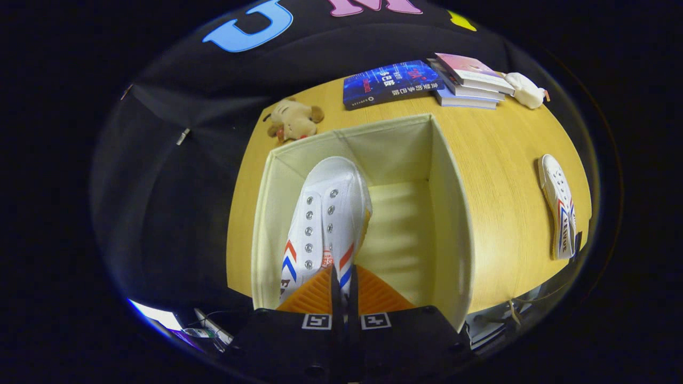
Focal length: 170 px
Query: What's the z-distance of point [256, 84] from the camera?
Result: 54.0 centimeters
Query: What's the camera's distance to point [403, 135]?
Result: 15.6 centimeters
Query: What depth does the camera see point [354, 81] at?
Result: 40.7 centimeters
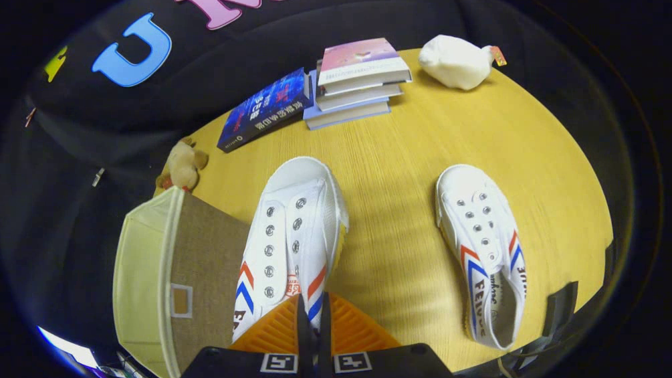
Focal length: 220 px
Query: What's the z-distance of the box @ [176, 281] from the camera?
Result: 14.7 centimeters
Query: What's the camera's distance to point [416, 358]?
Result: 5.3 centimeters
Query: What depth does the camera see the dark book @ [263, 110] at?
Result: 43.1 centimeters
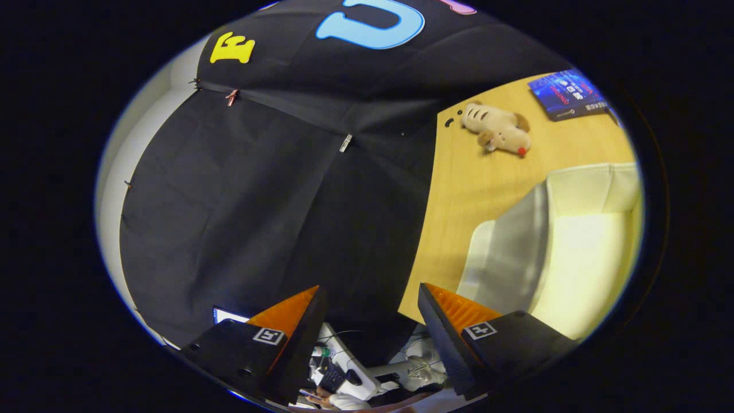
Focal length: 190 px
Query: What's the z-distance of the wooden counter @ [459, 189] from the camera?
Result: 46.6 centimeters
Query: What's the camera's distance to the plush toy @ [498, 129]?
Result: 31.9 centimeters
Query: What depth does the camera see point [404, 267] at?
Result: 94.9 centimeters
